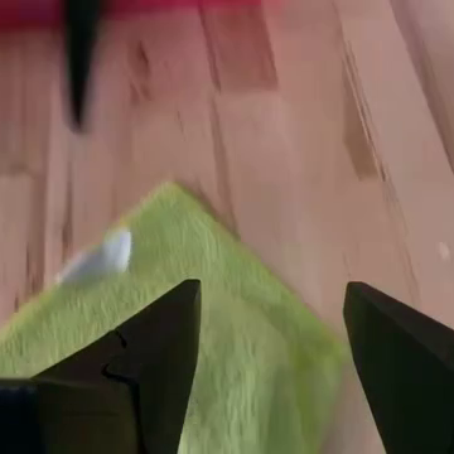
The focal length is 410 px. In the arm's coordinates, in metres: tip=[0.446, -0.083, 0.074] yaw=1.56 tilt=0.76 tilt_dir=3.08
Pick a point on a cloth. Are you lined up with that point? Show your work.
Cloth: at (273, 355)
Going straight down, the gripper lands at: (258, 346)
Offset right in the image ≈ 0.007 m
Offset up in the image ≈ -0.004 m
Image right, in the arm's axes = (cos(yaw), sin(yaw)) = (cos(1.56), sin(1.56)) = (0.011, 1.000)
Image up, in the arm's axes = (-sin(yaw), cos(yaw)) = (-1.000, 0.011)
Move = offset right * image right + offset up * image up = 0.007 * (0.011, 1.000) + (-0.004) * (-1.000, 0.011) = (0.004, 0.007) m
Goal = tip + move = (0.446, -0.083) + (0.004, 0.007) = (0.450, -0.076) m
Distance to move = sqrt(0.004^2 + 0.007^2) = 0.008 m
Lined up (within 0.02 m)? 0.008 < 0.02, so yes
